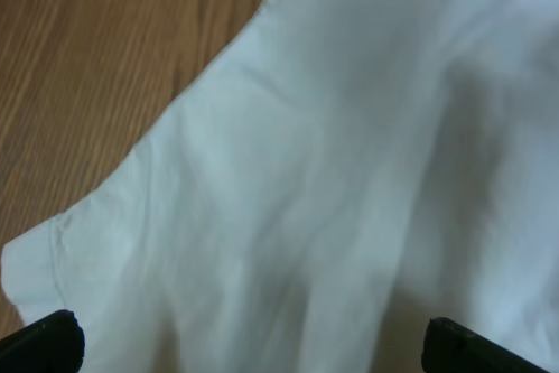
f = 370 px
1. Relative to the hand, does the cloth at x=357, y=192 fall on the left or right?
right
2. The cloth: still ahead of the fingertips after they advance 5.9 inches in the direction they face?
no
